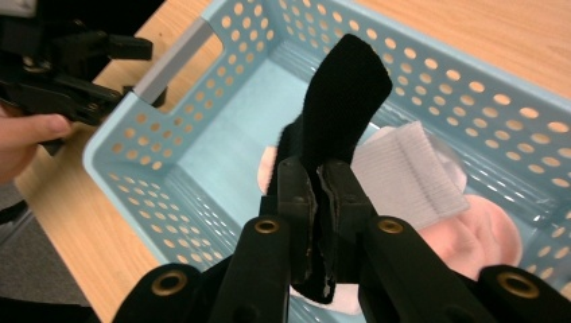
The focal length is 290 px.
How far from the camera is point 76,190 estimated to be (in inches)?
12.37

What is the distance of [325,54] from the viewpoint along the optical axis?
0.265 m

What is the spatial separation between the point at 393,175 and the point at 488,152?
71mm

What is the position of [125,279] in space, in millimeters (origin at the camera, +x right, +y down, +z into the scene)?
(-147, 110, 270)

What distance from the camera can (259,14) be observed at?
253 millimetres

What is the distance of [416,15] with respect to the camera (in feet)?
0.895

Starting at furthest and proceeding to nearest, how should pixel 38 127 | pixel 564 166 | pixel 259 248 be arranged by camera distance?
pixel 38 127, pixel 564 166, pixel 259 248

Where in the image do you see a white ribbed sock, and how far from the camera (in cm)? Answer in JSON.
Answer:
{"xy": [411, 176], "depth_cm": 20.7}

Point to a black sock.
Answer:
(346, 86)

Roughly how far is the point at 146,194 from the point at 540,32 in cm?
34.8

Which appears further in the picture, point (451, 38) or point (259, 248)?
point (451, 38)

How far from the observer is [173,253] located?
0.186 m

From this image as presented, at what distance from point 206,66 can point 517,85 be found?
27.9cm

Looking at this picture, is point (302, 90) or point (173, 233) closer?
point (173, 233)

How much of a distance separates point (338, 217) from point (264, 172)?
0.591 ft

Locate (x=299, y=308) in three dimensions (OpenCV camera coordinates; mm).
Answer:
(11, 113, 223)

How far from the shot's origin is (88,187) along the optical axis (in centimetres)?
31.1

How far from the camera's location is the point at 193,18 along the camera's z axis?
1.154 ft

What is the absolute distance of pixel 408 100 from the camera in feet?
0.755
